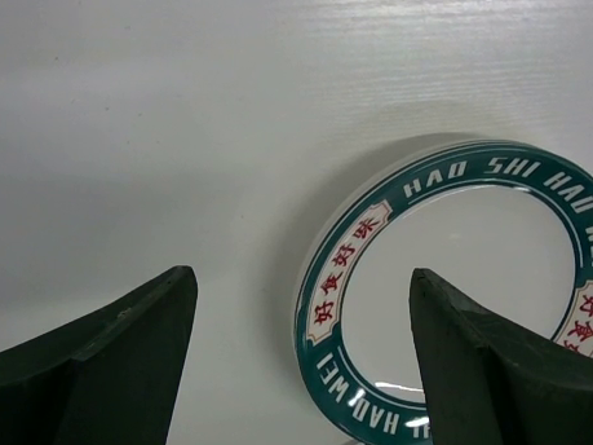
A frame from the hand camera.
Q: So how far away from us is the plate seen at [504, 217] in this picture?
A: about 0.282 meters
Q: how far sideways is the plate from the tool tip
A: right: 0.109 meters
